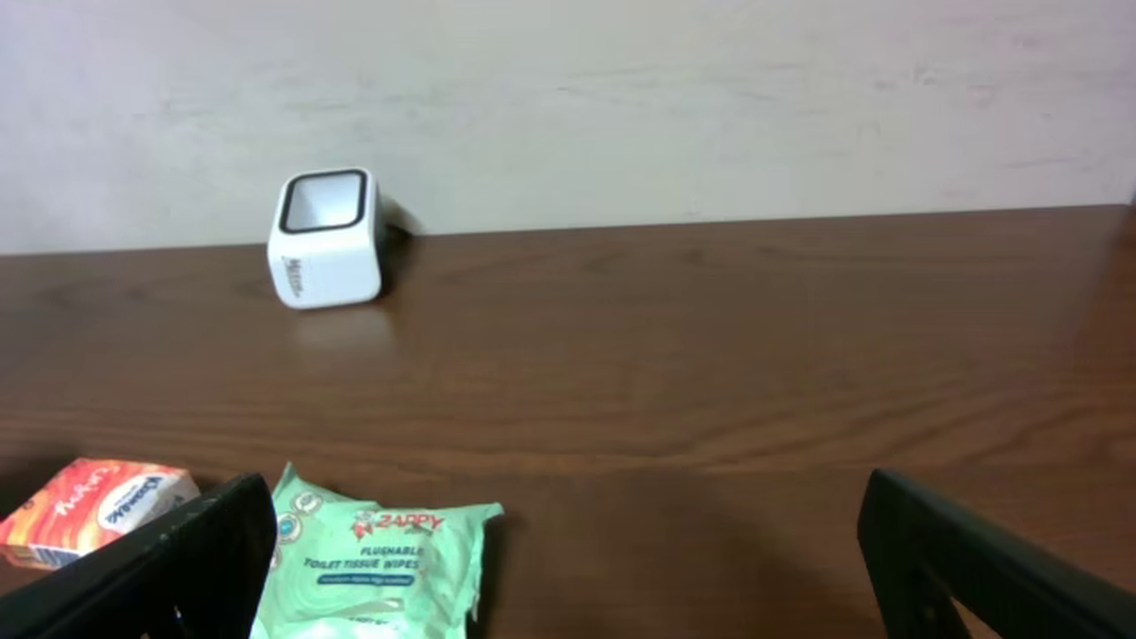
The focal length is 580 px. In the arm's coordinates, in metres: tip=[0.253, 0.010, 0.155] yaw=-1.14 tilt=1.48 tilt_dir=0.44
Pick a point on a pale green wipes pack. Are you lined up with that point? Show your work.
Pale green wipes pack: pixel (377, 567)
Going straight down, the gripper lands: below the picture
Offset right in the picture: about -0.091 m
Offset up in the picture: about 0.092 m
Picture right, in the arm's axes = (cos(yaw), sin(yaw)) = (cos(-1.14), sin(-1.14)) = (0.418, -0.909)
Picture up, in the arm's axes = (-sin(yaw), cos(yaw)) = (0.909, 0.418)
Move = offset right * picture right + offset up * picture up = -0.091 * (0.418, -0.909) + 0.092 * (0.909, 0.418) = (0.046, 0.121) m
Goal = tip + move = (0.253, 0.010) + (0.046, 0.121) = (0.299, 0.131) m
Length of the move = sqrt(0.046^2 + 0.121^2) = 0.129 m
Lined up (within 0.02 m)? 0.129 >= 0.02, so no
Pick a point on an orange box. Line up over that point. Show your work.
Orange box: pixel (103, 496)
Going straight down, the gripper lands: below the picture
Offset right in the picture: about -0.238 m
Offset up in the picture: about 0.134 m
Picture right, in the arm's axes = (cos(yaw), sin(yaw)) = (cos(-1.14), sin(-1.14)) = (0.418, -0.909)
Picture up, in the arm's axes = (-sin(yaw), cos(yaw)) = (0.909, 0.418)
Move = offset right * picture right + offset up * picture up = -0.238 * (0.418, -0.909) + 0.134 * (0.909, 0.418) = (0.022, 0.272) m
Goal = tip + move = (0.253, 0.010) + (0.022, 0.272) = (0.275, 0.282) m
Length of the move = sqrt(0.022^2 + 0.272^2) = 0.273 m
Lined up already (within 0.02 m)? 0.273 >= 0.02, so no
